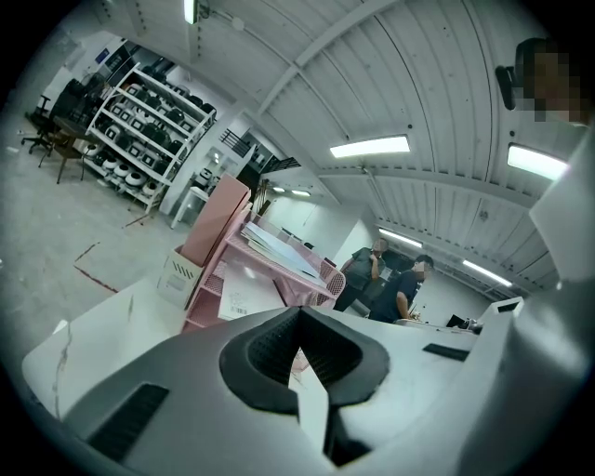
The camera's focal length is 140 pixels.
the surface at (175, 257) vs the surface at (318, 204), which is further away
surface at (318, 204)
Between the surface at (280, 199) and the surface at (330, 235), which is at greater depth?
surface at (280, 199)
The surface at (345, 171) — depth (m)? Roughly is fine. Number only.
2.8
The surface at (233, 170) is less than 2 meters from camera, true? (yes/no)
no
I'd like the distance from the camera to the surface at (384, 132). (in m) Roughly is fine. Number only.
1.5
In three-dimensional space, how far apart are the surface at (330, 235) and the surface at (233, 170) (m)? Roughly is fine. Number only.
3.4
